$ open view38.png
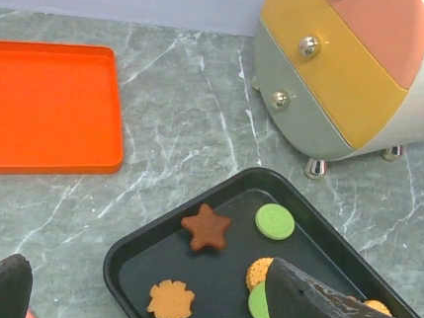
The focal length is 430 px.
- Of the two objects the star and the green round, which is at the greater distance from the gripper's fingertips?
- the green round
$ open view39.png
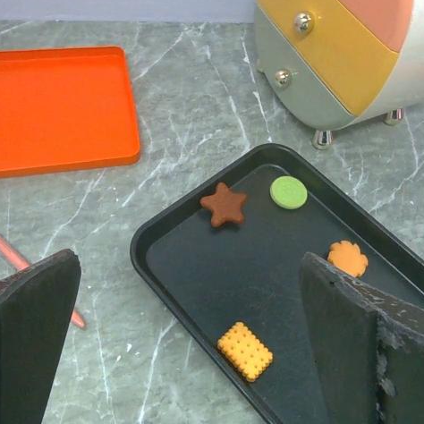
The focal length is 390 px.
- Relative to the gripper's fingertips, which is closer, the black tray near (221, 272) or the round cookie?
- the black tray
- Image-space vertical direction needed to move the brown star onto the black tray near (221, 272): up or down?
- down
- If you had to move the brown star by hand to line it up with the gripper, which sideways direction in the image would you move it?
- left
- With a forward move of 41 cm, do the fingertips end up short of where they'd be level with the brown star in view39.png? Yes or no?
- no
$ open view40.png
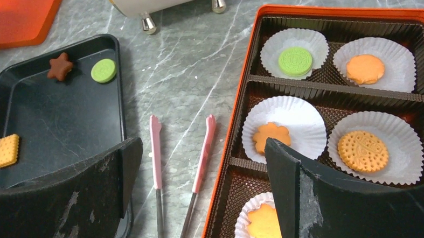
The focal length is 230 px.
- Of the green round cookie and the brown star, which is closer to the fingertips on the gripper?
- the green round cookie
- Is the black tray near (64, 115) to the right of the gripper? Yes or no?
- no
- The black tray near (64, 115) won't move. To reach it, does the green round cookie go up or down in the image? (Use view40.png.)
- down
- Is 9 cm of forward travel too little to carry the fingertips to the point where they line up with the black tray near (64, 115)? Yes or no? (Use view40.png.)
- yes
